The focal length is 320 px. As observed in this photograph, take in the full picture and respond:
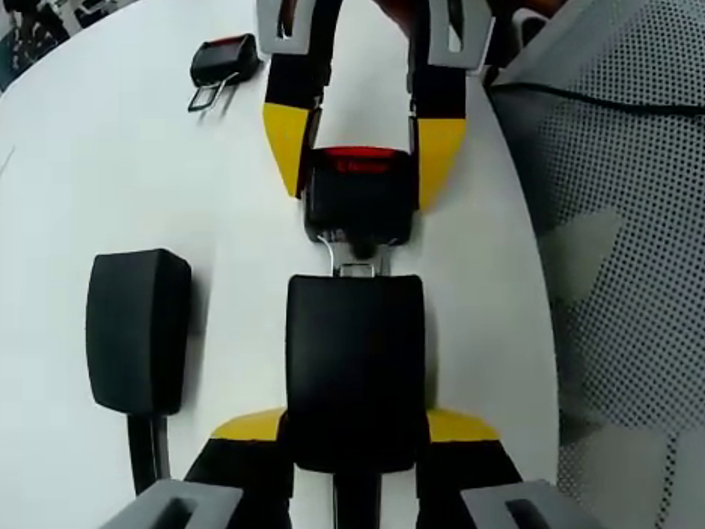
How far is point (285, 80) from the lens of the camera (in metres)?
0.116

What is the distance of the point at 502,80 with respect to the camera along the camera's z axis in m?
0.188

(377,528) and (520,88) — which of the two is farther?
(520,88)

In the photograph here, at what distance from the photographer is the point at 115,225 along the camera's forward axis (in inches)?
6.33

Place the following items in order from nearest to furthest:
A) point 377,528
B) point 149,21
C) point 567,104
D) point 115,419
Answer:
1. point 377,528
2. point 115,419
3. point 567,104
4. point 149,21

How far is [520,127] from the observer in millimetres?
181

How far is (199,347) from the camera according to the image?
134 mm

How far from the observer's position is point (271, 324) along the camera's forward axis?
13.8cm

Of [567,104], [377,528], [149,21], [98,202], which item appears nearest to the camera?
[377,528]

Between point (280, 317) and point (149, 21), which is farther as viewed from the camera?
point (149, 21)

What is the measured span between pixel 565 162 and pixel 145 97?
0.327 m

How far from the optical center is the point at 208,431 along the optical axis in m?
0.120

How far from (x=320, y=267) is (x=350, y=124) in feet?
0.306

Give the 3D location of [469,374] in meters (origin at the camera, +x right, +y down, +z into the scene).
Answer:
(0.051, 0.048, 0.127)

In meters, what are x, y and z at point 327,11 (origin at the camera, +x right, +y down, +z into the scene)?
(-0.011, -0.108, 0.105)

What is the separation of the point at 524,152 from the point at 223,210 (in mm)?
189

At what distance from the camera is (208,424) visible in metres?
0.121

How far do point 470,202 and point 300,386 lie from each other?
12.3 centimetres

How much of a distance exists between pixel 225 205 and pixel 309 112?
71mm

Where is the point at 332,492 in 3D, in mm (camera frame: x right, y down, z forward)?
(-9, 96, 110)

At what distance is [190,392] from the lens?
0.126 metres

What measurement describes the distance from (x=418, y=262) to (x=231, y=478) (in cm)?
11.7

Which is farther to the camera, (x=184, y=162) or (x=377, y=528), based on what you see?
(x=184, y=162)
